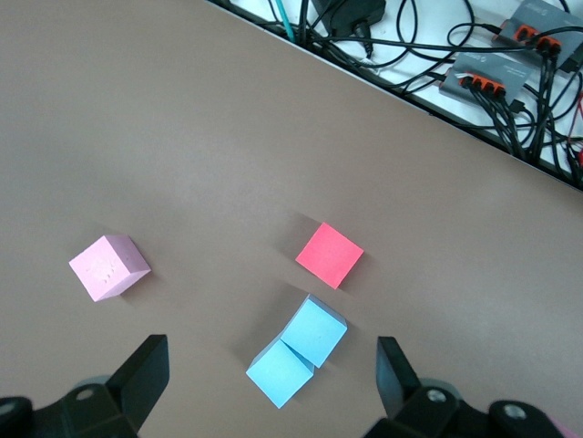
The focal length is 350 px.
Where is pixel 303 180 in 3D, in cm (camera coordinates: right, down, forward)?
(1.3, -6.0, 50.1)

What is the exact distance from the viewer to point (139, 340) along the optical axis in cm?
50.4

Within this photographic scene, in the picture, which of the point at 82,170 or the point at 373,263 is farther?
the point at 82,170

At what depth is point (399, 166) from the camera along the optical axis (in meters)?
0.494

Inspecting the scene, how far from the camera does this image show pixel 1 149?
53.2 centimetres

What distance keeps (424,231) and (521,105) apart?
216 millimetres

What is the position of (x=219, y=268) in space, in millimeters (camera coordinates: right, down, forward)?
(-107, 65, 502)

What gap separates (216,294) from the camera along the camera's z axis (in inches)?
19.72

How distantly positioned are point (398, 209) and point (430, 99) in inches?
6.60

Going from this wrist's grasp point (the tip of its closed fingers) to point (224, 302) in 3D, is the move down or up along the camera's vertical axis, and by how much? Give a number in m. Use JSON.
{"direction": "down", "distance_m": 0.050}

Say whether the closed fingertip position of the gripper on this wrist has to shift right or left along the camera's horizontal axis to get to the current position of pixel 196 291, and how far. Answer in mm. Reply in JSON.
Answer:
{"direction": "left", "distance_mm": 129}

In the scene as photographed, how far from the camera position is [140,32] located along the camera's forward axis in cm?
52.9

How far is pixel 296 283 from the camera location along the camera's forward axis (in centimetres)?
49.5

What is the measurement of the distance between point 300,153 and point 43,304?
43.7 cm

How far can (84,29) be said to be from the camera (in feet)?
1.754

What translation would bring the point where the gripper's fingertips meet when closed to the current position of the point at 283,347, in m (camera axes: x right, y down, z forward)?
(-0.003, 0.090, 0.269)

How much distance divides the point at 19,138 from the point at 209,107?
0.295m

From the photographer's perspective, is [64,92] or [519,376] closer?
[519,376]

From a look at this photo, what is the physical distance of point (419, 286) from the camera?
484 millimetres

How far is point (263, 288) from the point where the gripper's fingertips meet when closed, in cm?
33.6

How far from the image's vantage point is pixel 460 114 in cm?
50.4

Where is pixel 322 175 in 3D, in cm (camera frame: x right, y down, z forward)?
(3.9, -6.6, 50.0)

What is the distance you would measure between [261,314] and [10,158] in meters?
0.447

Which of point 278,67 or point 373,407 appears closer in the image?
point 373,407

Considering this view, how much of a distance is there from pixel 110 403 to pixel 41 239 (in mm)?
532
